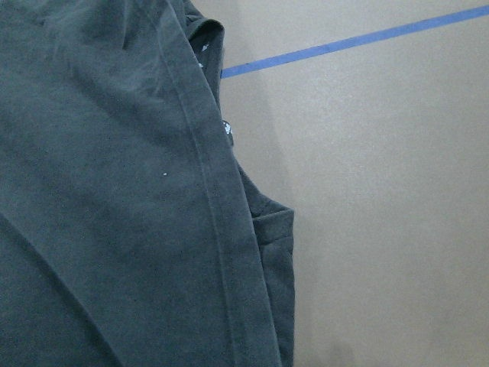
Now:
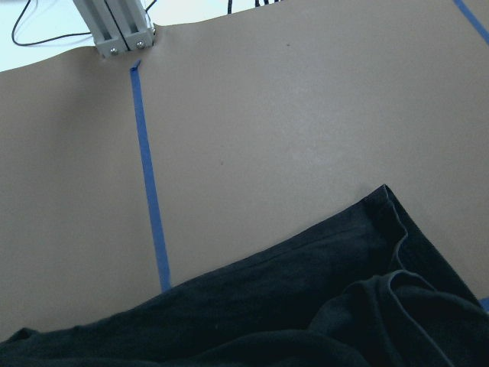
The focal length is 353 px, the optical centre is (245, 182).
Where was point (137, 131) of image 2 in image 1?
out of view
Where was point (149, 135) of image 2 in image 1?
out of view
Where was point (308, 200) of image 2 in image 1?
out of view
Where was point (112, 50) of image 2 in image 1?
out of view
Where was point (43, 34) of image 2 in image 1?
out of view
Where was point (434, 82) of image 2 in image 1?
out of view
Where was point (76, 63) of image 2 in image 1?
out of view
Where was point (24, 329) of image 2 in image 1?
out of view
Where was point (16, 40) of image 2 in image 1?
out of view
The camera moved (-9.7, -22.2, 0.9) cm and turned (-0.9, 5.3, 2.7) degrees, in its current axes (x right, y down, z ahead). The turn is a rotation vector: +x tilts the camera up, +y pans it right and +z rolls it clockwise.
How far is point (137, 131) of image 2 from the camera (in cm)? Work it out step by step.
Match in image 1: out of view, so can't triangulate
Estimated depth ≈ 38.2 cm
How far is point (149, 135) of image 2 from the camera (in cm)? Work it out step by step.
Match in image 1: out of view, so can't triangulate
Estimated depth ≈ 37.8 cm
